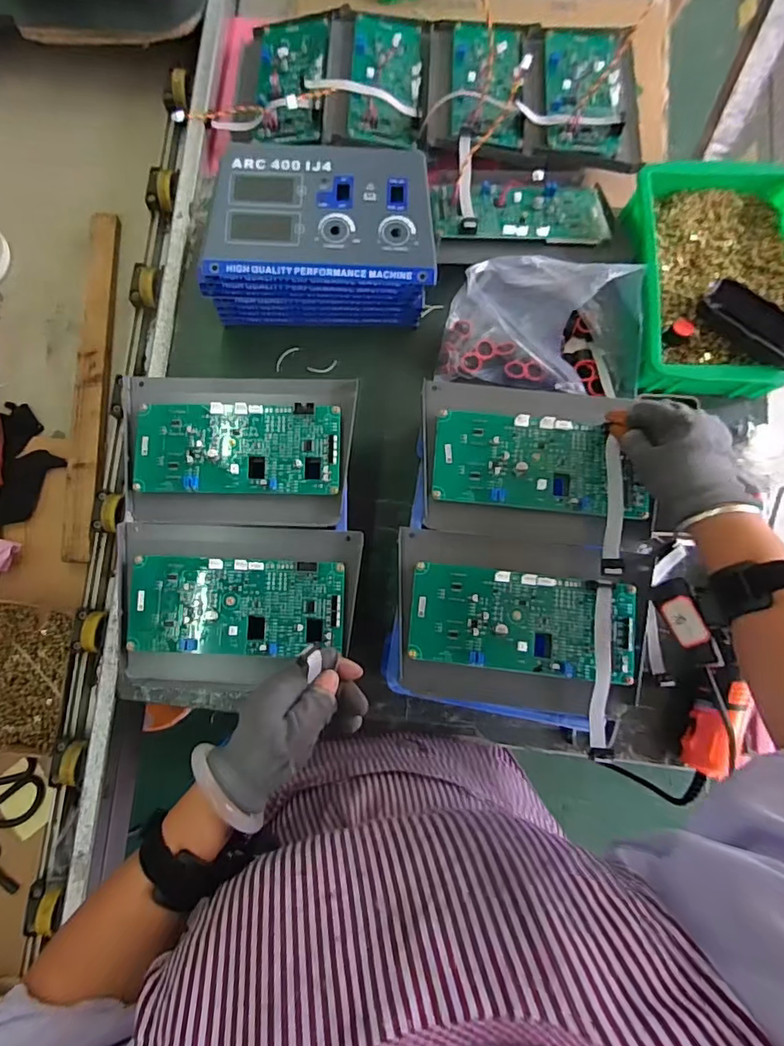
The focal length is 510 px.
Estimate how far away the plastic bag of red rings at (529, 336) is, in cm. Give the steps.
Endpoints: (444, 329), (641, 329)
Real span: about 21.4 cm
Span in the image = 641 - 444 = 197 px
Depth = focal length * real span / span in the image = 510 * 21.4 / 197 = 55.4 cm
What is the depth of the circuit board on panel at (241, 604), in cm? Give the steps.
Endpoints: (121, 614), (353, 614)
Real span: about 21.6 cm
Span in the image = 353 - 121 = 232 px
Depth = focal length * real span / span in the image = 510 * 21.6 / 232 = 47.5 cm
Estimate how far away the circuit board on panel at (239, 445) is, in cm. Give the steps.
Endpoints: (126, 451), (350, 454)
Real span: about 22.1 cm
Span in the image = sqrt((350 - 126)^2 + (454 - 451)^2) = 224 px
Depth = focal length * real span / span in the image = 510 * 22.1 / 224 = 50.3 cm
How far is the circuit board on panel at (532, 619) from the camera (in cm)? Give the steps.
Endpoints: (394, 620), (640, 620)
Real span: about 22.3 cm
Span in the image = 640 - 394 = 246 px
Depth = focal length * real span / span in the image = 510 * 22.3 / 246 = 46.2 cm
